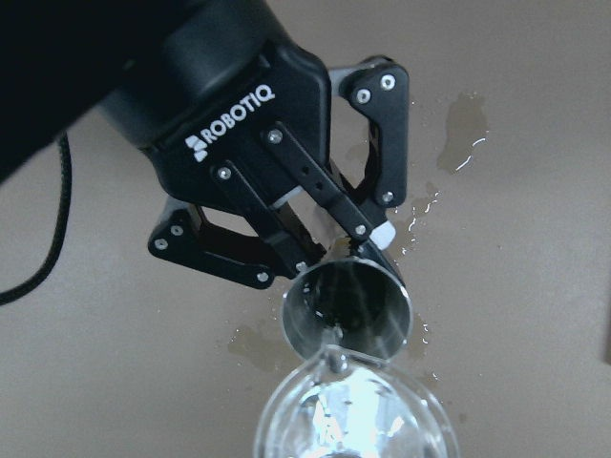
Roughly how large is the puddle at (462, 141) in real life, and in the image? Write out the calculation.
Real size: about 6.1 cm
Edge pixels: (456, 171), (474, 93)
Size in pixels = sqrt((474 - 456)^2 + (171 - 93)^2) = 80 px
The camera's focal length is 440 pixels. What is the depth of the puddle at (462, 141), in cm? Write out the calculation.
Depth = focal length * real size / size in pixels = 440 * 6.1 / 80 = 33.5 cm
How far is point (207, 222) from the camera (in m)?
0.21
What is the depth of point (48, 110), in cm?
8.6
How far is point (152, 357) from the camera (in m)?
0.41
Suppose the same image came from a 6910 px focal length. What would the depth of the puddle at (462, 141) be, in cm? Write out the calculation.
Depth = focal length * real size / size in pixels = 6910 * 6.1 / 80 = 526.9 cm
